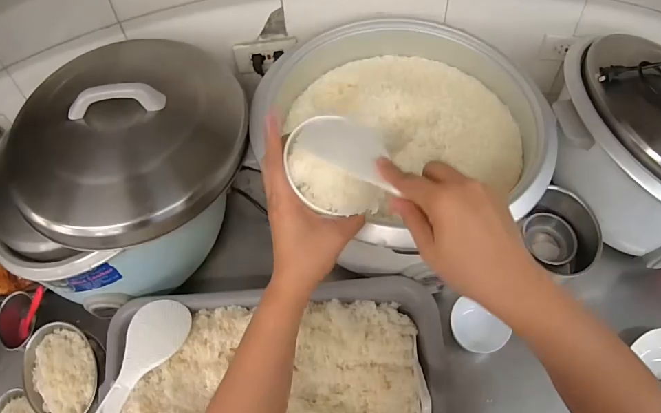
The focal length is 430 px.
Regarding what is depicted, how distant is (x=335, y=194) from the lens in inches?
15.69

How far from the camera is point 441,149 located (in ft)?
2.08

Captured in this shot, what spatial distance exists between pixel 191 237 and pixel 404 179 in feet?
1.56

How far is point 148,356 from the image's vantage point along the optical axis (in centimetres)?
53.2

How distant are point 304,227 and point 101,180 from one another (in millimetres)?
337

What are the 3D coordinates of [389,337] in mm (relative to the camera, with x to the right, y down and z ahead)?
(83, 185, 577)

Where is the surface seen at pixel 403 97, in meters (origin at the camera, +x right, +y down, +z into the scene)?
(0.118, -0.183, 0.684)

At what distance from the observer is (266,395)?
36.3 cm

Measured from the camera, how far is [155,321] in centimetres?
55.7

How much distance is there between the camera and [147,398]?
1.665 ft

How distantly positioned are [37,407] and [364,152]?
0.66 m

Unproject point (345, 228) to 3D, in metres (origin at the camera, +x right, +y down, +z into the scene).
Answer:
(0.014, 0.021, 0.412)

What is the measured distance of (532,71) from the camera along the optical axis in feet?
2.80

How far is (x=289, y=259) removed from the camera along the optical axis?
400mm

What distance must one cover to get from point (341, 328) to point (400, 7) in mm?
576

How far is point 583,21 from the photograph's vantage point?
0.74m
